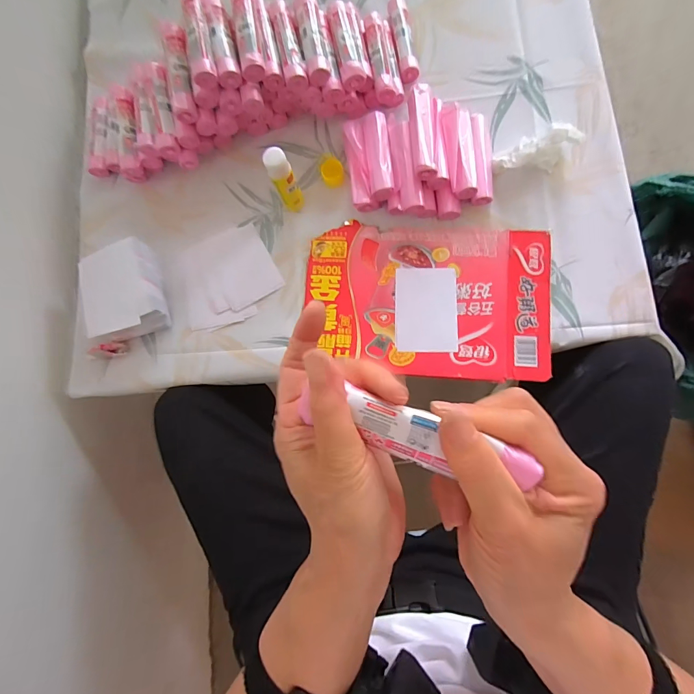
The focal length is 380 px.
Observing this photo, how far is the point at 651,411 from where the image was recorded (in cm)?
43.5

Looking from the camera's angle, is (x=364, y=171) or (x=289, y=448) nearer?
(x=289, y=448)

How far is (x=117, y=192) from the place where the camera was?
564 millimetres

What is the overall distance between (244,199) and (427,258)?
0.911 feet

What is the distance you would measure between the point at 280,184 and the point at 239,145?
13.3 cm

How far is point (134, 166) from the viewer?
1.710 feet

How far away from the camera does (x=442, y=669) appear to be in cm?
28.1

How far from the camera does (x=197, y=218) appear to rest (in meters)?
0.554

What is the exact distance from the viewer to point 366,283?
517mm

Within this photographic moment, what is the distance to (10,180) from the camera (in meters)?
0.456

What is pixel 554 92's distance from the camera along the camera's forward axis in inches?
20.40

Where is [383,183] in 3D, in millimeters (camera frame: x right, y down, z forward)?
(49, -216, 499)

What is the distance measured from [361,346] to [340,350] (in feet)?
0.093

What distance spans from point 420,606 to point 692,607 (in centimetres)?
89.9

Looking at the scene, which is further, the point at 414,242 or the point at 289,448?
the point at 414,242

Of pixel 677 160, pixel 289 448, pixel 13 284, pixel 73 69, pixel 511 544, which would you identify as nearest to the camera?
pixel 511 544

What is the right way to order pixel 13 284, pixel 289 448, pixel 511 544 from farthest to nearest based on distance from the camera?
pixel 13 284, pixel 289 448, pixel 511 544

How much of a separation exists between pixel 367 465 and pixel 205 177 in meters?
0.527

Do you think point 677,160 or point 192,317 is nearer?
point 192,317

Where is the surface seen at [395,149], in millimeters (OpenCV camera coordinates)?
(64, -260, 496)

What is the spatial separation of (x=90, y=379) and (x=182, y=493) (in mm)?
213

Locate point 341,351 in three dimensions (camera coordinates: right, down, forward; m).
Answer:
(-0.007, 0.006, 0.510)

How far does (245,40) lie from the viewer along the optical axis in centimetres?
45.4
